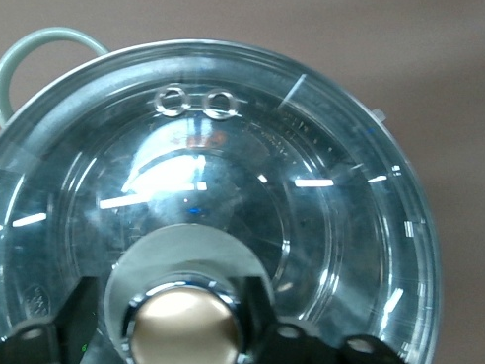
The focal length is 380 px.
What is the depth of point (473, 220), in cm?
31.5
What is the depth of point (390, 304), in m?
0.188
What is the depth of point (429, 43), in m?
0.314
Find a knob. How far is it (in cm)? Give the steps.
Position in the image: (185, 334)
Opposite edges: (131, 334), (241, 334)
Size in the image = 241 - 131 = 110 px
Actual size ≈ 3.7 cm
Distance from the camera = focal length · actual size / size in the image = 380 · 3.7 / 110 = 12.8 cm
